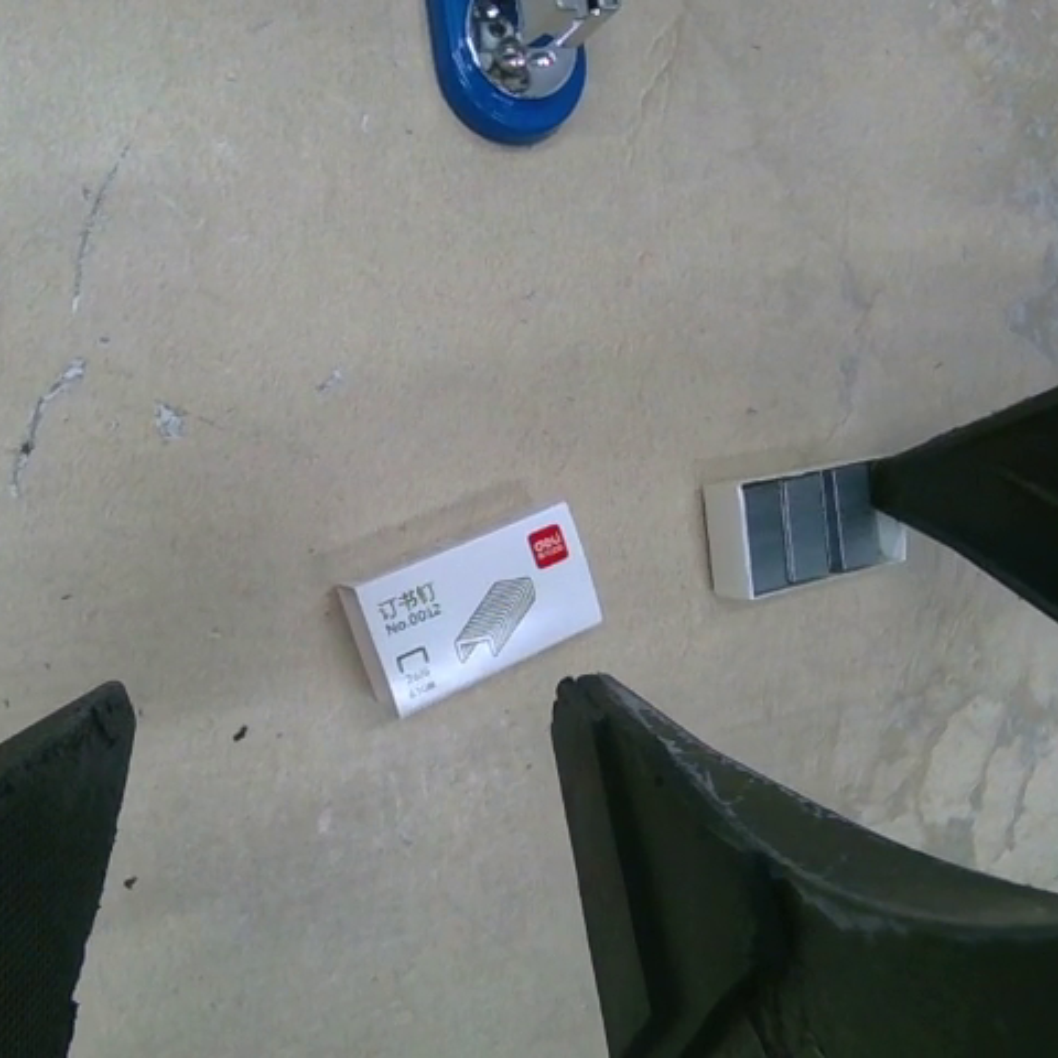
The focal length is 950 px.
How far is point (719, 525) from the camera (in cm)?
24.5
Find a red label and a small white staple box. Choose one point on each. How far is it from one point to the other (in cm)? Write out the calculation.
Red label: pixel (547, 541), depth: about 21.4 cm
Small white staple box: pixel (474, 607), depth: about 20.8 cm
Gap across the image: about 2.2 cm
Depth gap = 21.4 - 20.8 = 0.6 cm
Distance = sqrt(gap across the image^2 + depth gap^2) = sqrt(2.2^2 + 0.6^2) = 2.3 cm
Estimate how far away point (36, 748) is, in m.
0.11
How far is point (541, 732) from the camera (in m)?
0.23
